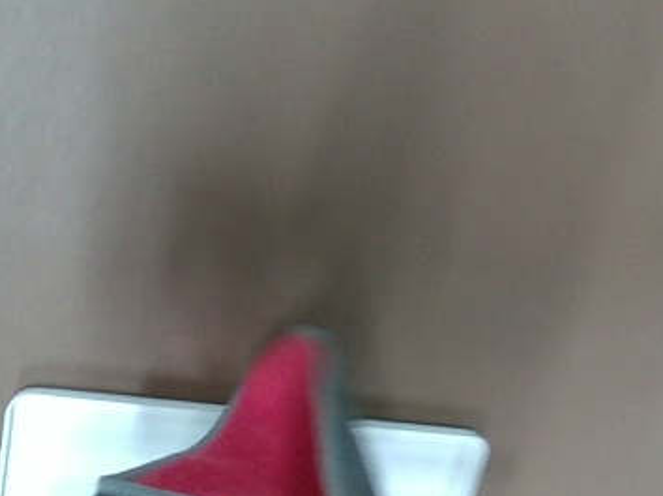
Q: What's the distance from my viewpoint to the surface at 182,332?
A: 0.343 m
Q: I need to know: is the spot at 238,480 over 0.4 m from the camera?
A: no
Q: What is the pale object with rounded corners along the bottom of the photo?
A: A white, tray-like object
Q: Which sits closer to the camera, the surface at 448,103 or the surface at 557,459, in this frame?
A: the surface at 448,103
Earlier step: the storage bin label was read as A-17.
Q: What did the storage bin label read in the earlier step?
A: The storage bin label read A-17.
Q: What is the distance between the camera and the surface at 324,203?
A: 0.346 m
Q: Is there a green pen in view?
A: No
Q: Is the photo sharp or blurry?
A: Blurry
